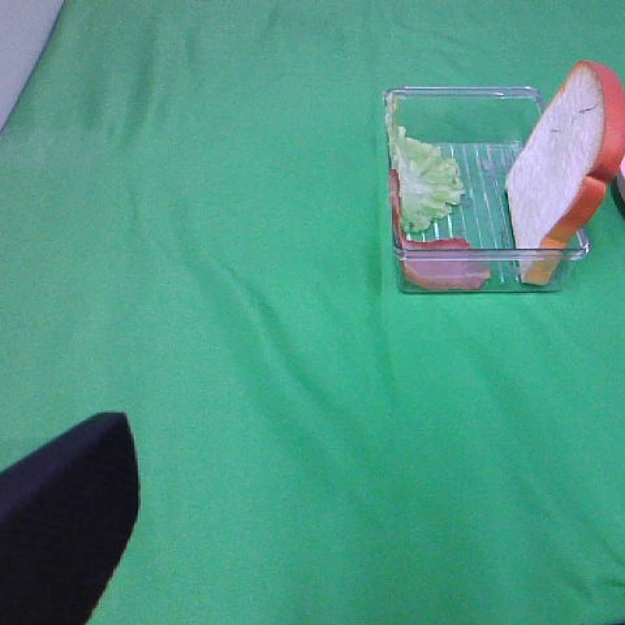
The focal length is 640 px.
Tell the distance of the fingers tips to the bread slice at pixel (x=565, y=168). (Unit: inches) No need to be exact. Leave out the unit.
13
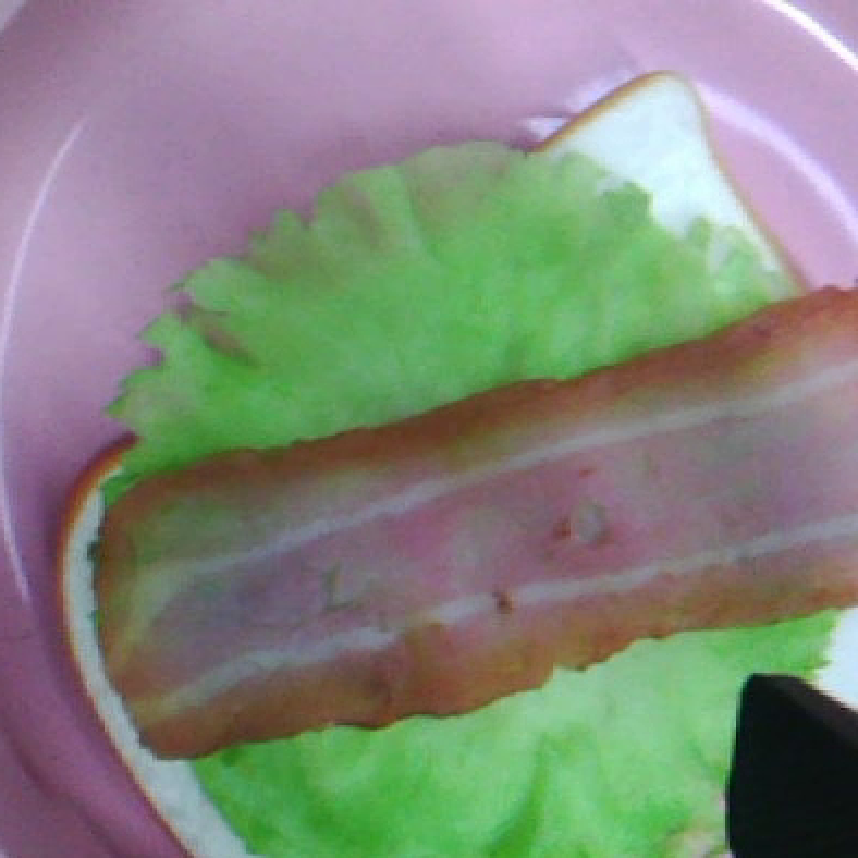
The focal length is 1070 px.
Tell the distance of the fingers tips to the bread slice at pixel (x=647, y=136). (Unit: inches) No need to be exact. Leave out the unit.
4
